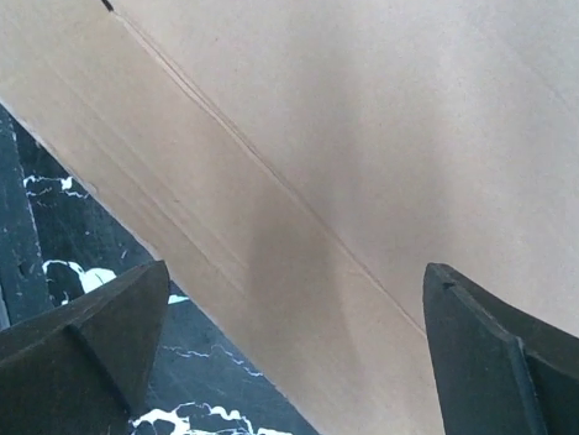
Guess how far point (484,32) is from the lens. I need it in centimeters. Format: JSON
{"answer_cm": 19.7}
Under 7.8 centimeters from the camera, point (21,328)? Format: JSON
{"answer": false}
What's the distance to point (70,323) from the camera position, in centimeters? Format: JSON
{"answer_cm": 9.8}
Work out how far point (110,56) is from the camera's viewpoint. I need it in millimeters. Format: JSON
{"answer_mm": 209}
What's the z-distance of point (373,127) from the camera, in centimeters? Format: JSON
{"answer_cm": 21.0}
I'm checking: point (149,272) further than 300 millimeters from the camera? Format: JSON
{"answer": false}
